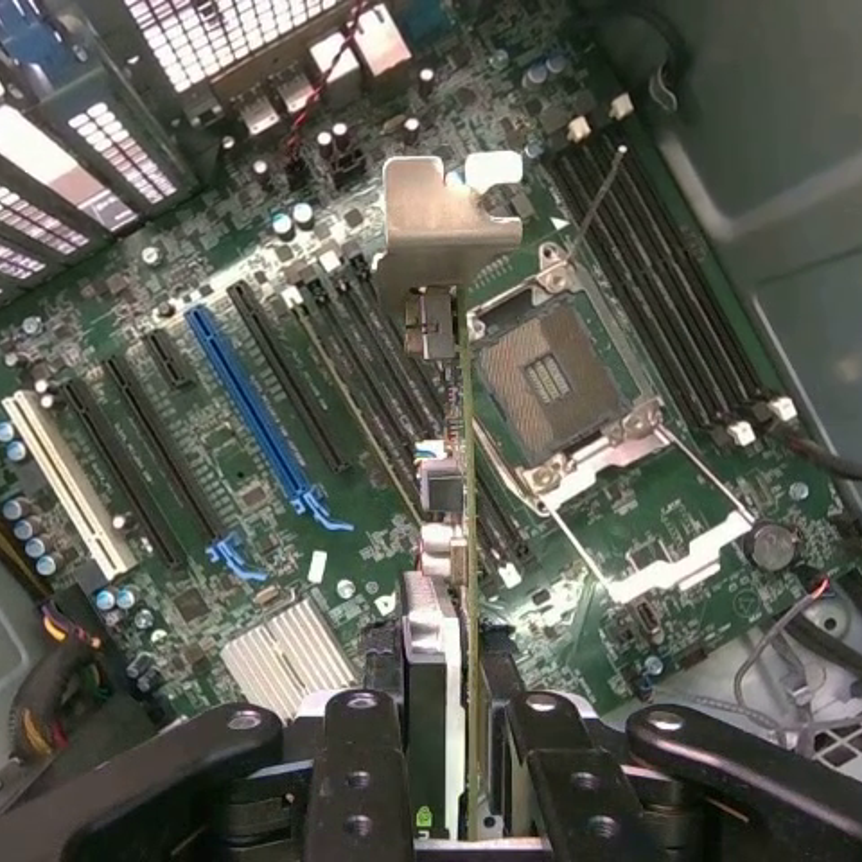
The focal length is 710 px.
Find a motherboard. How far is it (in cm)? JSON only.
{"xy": [221, 395], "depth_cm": 30.2}
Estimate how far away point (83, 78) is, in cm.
19.1
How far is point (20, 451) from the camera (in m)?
0.293
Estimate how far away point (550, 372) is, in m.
0.304
